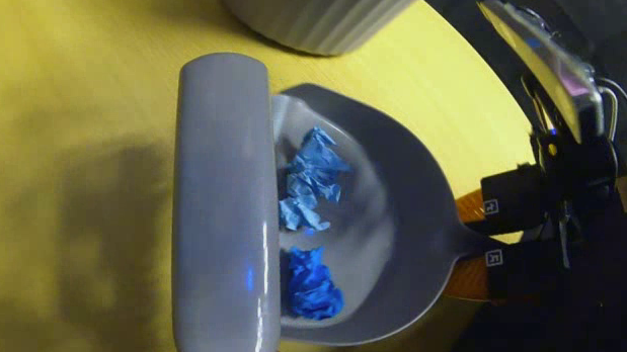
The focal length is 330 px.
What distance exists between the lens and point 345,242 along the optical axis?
250 mm

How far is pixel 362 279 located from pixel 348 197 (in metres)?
0.075

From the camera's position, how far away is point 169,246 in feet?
0.649

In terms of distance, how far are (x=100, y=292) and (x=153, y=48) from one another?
23.2 cm

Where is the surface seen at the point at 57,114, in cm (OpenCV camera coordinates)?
(-18.7, -6.0, 18.4)

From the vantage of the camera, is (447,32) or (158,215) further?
(447,32)

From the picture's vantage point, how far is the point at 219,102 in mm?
121

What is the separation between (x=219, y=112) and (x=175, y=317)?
88 millimetres

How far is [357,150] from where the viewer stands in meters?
0.275

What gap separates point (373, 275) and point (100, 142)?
0.242 meters

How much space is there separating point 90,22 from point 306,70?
21.4 centimetres

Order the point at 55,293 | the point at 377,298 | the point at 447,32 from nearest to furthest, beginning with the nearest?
the point at 55,293, the point at 377,298, the point at 447,32

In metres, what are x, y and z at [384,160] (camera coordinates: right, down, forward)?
(0.061, -0.016, 0.275)

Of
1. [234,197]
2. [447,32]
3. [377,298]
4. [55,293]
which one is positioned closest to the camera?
[234,197]

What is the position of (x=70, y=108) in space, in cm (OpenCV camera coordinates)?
(-17.8, -6.5, 19.1)

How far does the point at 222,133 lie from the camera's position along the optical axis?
0.381 ft

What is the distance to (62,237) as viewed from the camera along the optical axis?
16.4 centimetres

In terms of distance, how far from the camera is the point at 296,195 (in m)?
0.231

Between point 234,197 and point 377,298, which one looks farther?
point 377,298

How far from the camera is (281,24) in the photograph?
0.267 metres

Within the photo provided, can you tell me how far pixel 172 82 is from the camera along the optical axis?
23.7cm

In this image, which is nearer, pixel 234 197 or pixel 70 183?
pixel 234 197

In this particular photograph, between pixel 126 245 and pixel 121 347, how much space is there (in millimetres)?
84
